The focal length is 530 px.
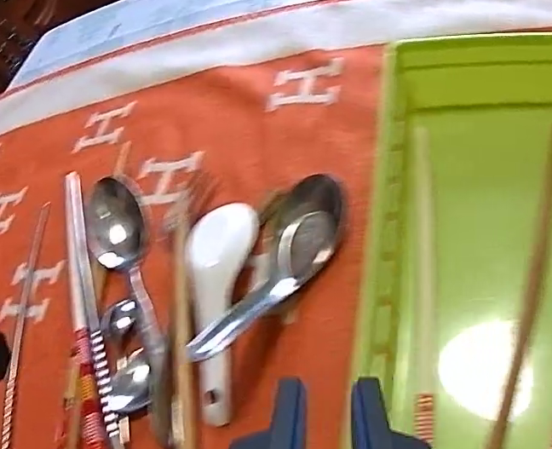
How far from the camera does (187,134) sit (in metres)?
0.361

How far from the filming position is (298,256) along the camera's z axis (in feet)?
0.868

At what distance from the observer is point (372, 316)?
0.622ft

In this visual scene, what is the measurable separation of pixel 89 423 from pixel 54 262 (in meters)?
0.133

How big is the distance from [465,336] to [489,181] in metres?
0.087

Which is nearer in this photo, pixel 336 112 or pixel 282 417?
pixel 282 417

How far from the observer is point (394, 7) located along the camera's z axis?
368 mm

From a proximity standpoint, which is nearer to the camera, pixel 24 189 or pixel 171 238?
pixel 171 238

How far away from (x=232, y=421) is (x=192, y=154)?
18.4 cm

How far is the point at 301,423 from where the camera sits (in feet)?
0.331

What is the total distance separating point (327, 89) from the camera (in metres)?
0.336

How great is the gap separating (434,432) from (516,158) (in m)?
0.149

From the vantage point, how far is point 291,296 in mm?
256

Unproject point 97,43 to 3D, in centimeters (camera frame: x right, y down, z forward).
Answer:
(-19.9, -19.9, 52.7)

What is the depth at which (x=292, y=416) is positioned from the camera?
10.2 centimetres

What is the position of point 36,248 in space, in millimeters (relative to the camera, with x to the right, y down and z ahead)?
(-177, 15, 354)

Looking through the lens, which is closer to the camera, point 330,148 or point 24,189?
point 330,148

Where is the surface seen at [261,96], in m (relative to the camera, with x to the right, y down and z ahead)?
(-0.011, -0.089, 0.354)

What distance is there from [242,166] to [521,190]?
166 millimetres

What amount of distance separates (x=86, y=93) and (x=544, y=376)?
0.436 meters

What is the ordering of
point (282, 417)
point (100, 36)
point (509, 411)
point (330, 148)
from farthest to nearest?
point (100, 36) > point (330, 148) > point (509, 411) > point (282, 417)

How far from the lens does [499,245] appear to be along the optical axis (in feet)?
0.754

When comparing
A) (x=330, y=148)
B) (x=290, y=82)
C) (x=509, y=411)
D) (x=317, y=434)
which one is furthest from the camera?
(x=290, y=82)
